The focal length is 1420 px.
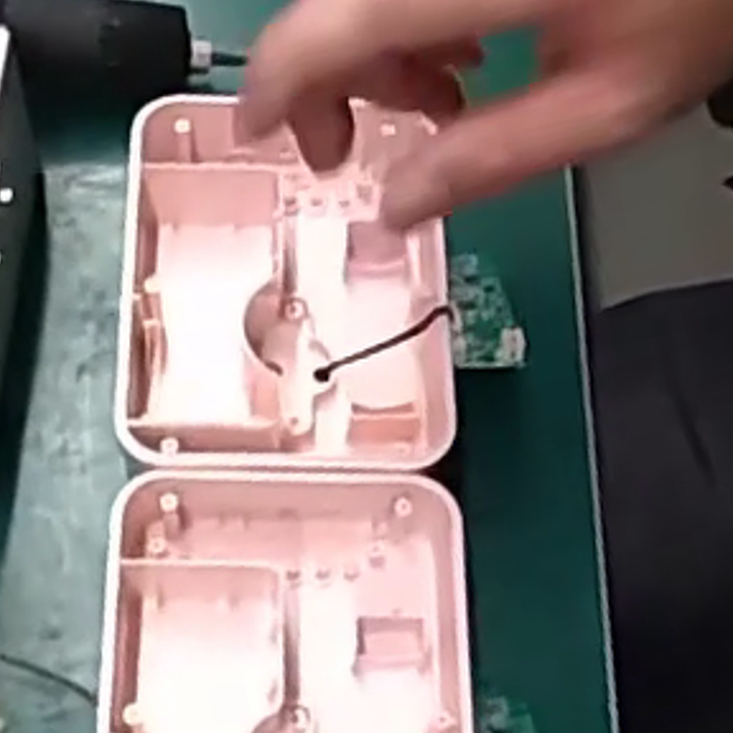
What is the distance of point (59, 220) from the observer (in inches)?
18.88

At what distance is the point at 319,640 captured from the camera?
0.43 m

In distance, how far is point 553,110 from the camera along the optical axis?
12.64 inches

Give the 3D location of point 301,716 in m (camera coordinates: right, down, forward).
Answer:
(-0.019, 0.099, 0.412)

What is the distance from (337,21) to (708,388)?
1.017ft

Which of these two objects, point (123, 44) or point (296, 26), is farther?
point (123, 44)

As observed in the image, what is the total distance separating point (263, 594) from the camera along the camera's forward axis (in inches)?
16.92

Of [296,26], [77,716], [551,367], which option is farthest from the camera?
[551,367]

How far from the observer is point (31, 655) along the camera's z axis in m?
0.42

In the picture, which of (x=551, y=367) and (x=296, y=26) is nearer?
(x=296, y=26)

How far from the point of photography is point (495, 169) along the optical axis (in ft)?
1.05

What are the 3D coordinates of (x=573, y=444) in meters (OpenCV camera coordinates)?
(0.067, 0.025, 0.472)

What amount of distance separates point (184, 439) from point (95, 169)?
0.408 ft

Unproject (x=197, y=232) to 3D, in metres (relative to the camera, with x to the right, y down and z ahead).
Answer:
(-0.057, -0.045, 0.478)

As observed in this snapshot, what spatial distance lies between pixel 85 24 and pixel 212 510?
169 millimetres

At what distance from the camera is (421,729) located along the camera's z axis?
0.41 metres

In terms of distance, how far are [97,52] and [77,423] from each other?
0.13 metres

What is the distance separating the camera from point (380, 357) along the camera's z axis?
1.463ft

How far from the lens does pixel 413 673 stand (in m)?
0.42

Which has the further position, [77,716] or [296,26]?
[77,716]

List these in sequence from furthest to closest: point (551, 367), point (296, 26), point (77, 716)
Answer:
1. point (551, 367)
2. point (77, 716)
3. point (296, 26)

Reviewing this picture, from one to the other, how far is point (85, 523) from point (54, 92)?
0.478ft

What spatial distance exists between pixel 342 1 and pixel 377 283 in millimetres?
178
